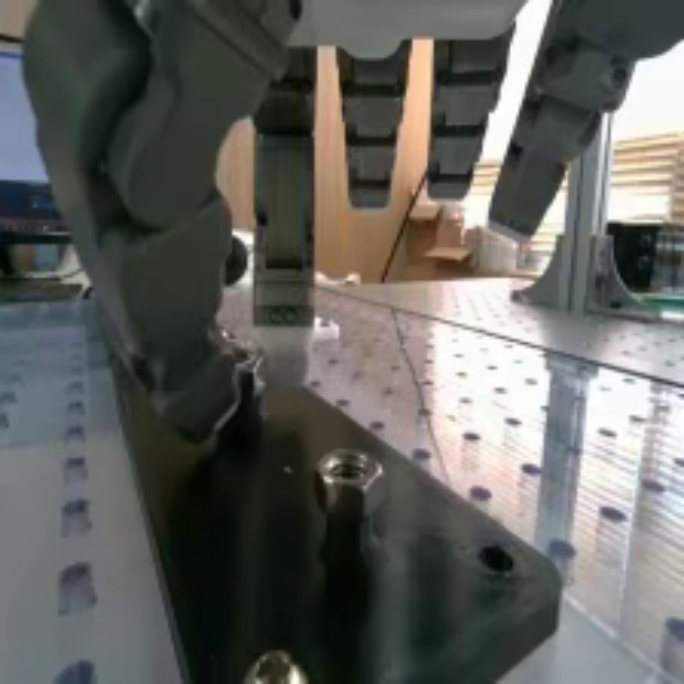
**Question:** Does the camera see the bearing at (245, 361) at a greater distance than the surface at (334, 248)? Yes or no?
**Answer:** no

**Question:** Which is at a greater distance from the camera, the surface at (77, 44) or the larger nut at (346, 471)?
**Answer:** The larger nut at (346, 471) is deeper.

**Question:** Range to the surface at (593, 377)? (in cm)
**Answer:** I'd say 22.5 cm.

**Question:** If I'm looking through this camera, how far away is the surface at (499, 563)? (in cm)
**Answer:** Somewhere near 8.9 cm.

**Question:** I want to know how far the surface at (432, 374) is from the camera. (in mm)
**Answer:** It's about 222 mm away.

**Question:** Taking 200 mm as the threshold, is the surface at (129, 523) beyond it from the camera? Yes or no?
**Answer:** no

